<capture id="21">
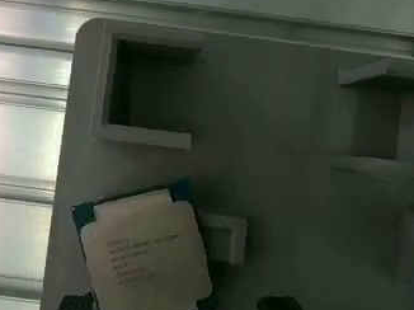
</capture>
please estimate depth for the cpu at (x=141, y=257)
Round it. 7 inches
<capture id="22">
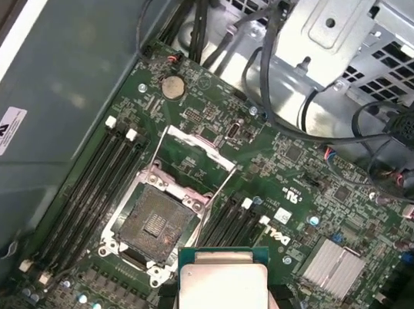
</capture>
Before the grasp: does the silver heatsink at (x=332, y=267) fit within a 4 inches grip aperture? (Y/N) Y
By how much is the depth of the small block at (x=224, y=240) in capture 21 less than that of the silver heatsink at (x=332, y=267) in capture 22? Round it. 3 inches
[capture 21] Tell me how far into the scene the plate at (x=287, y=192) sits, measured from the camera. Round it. 8 inches
